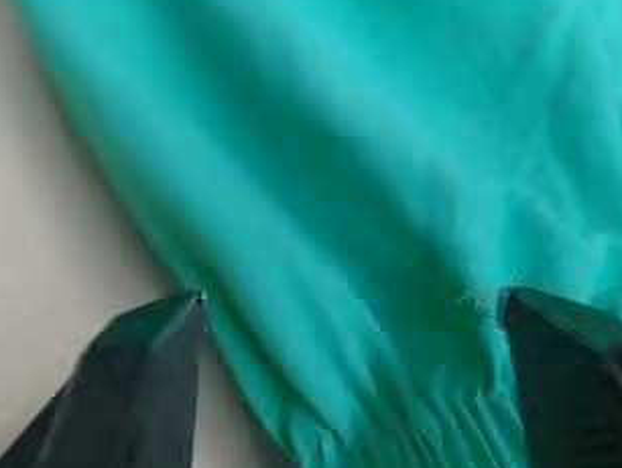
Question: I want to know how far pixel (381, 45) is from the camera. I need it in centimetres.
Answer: 16.3

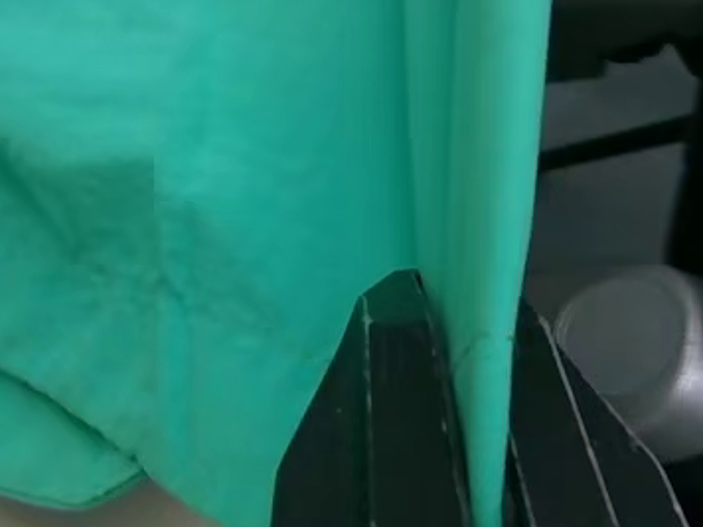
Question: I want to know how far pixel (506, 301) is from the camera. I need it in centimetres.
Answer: 7.2

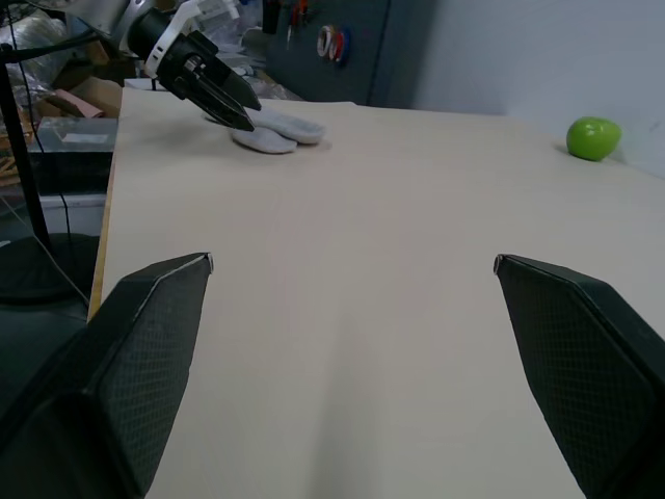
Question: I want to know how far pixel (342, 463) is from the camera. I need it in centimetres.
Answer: 15.8

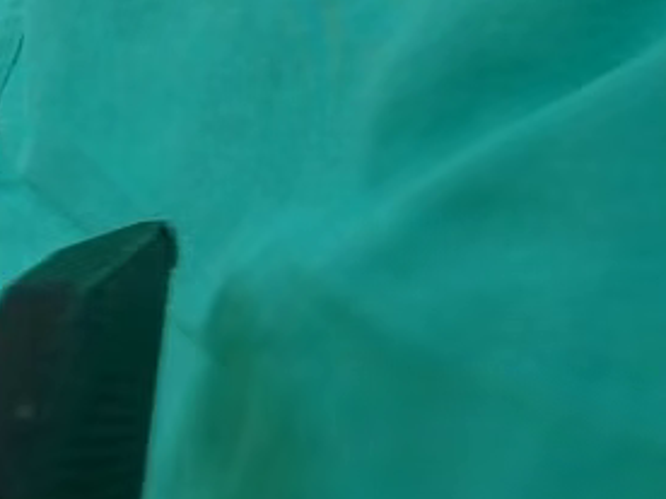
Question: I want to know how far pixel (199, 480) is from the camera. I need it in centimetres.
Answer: 10.3

